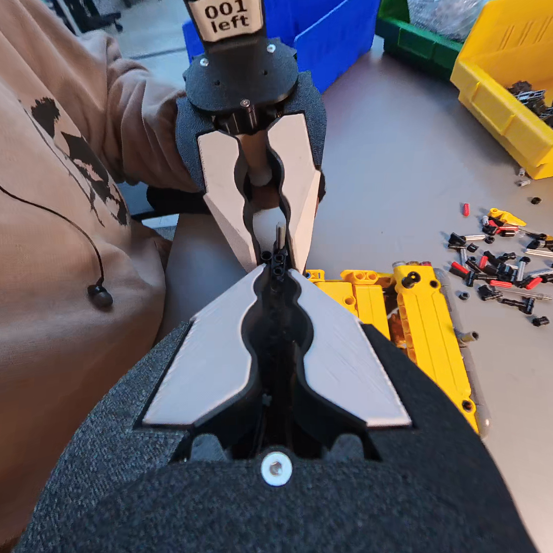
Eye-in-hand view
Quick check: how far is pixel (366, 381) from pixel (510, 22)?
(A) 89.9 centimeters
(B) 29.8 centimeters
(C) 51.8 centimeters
C
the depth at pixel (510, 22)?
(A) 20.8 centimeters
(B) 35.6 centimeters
B
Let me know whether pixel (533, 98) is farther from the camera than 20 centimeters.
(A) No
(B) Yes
B
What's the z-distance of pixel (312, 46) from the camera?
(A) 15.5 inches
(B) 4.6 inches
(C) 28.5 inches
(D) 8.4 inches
A
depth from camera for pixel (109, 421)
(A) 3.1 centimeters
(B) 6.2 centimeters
B
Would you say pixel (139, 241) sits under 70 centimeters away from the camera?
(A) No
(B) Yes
B
